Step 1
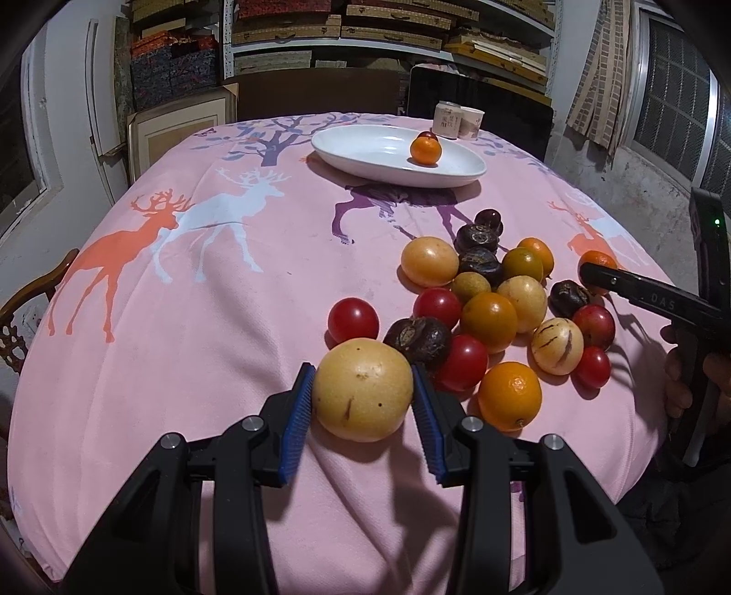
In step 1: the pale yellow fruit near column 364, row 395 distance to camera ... 9.6 centimetres
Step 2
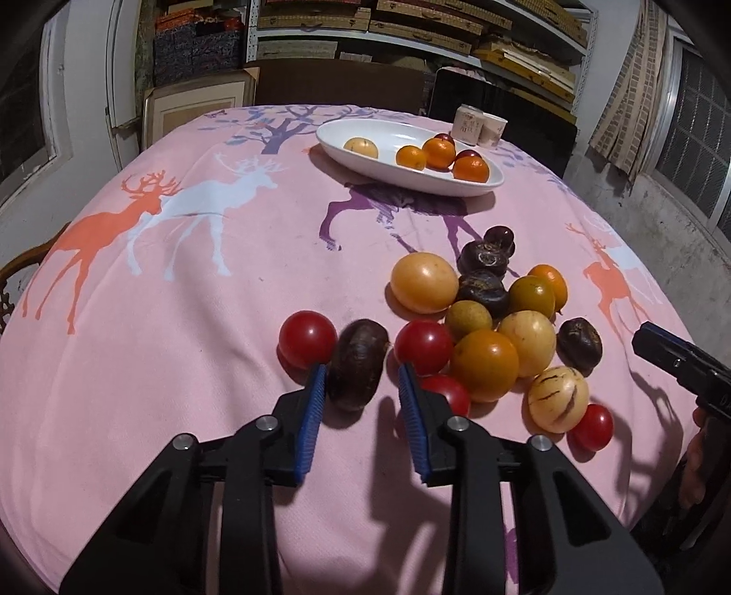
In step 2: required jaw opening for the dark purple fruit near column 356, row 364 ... 2.3 centimetres
